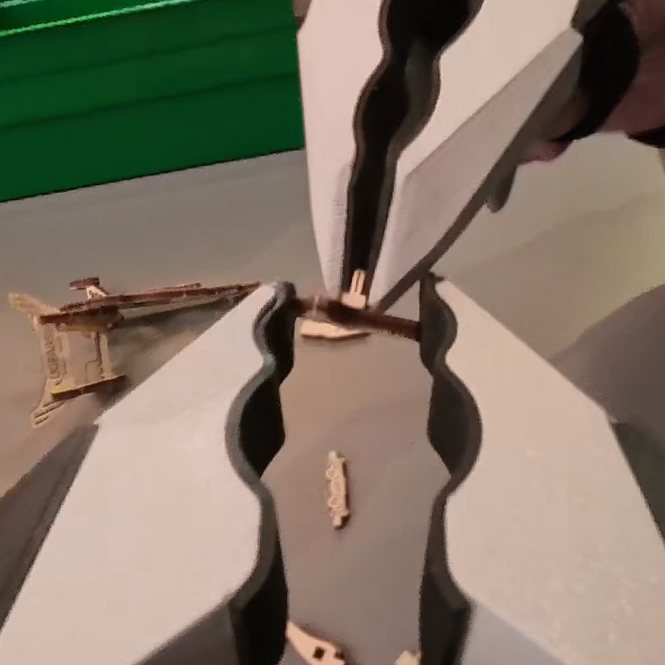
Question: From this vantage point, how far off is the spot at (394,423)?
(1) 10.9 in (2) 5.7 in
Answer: 1

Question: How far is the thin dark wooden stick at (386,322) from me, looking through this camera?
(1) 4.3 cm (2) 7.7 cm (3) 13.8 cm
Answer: 3

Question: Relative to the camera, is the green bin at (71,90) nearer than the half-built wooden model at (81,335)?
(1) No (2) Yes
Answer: 1

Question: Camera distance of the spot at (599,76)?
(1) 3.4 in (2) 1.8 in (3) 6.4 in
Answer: 3

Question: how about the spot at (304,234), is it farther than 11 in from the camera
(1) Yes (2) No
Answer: 1

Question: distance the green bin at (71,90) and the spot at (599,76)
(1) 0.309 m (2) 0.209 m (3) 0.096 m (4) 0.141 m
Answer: 1

